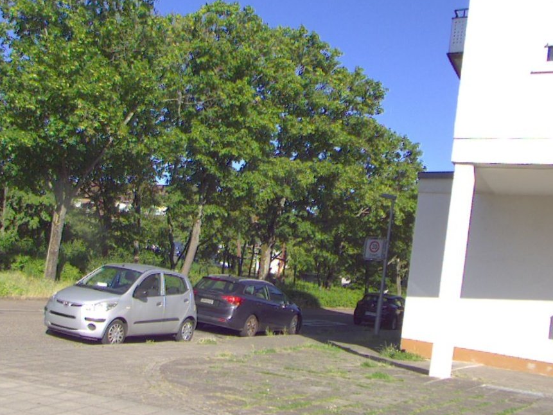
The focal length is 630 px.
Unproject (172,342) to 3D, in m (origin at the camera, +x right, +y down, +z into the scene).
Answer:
(-2.31, 2.85, 13.62)

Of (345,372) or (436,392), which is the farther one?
(345,372)

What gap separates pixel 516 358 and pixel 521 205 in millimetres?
2945

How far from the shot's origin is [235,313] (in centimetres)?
1544

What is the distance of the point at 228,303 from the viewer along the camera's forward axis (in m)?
15.4

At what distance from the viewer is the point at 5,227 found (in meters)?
46.3

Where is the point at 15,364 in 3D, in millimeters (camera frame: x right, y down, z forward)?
(-3500, 2003, 8028)

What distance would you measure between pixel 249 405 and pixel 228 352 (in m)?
5.59

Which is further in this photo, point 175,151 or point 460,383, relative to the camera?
point 175,151

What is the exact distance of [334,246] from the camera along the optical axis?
42.8 metres

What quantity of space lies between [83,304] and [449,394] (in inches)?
254

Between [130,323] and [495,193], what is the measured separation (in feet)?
25.3

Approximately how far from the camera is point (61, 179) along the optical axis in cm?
2133

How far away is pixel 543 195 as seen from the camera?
513 inches

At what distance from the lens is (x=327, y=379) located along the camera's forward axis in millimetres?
9273

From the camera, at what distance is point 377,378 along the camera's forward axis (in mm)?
9818

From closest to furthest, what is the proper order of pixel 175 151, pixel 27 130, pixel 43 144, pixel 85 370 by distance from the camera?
pixel 85 370, pixel 27 130, pixel 43 144, pixel 175 151

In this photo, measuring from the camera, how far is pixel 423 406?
770cm

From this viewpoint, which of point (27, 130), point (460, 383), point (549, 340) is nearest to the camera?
point (460, 383)

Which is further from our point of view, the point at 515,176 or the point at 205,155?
the point at 205,155

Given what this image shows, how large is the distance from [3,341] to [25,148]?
919 cm

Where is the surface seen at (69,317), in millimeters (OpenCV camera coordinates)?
(-3802, 1926, 11224)

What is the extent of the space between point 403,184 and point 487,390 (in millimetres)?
28715
